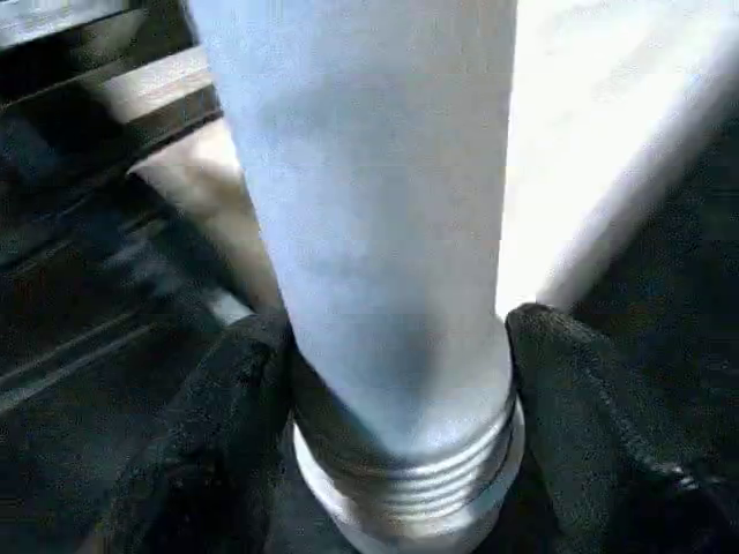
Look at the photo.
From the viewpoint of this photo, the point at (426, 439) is 82 millimeters away.
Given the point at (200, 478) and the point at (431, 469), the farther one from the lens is the point at (431, 469).
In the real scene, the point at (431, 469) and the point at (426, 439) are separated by 7 millimeters, point to point.
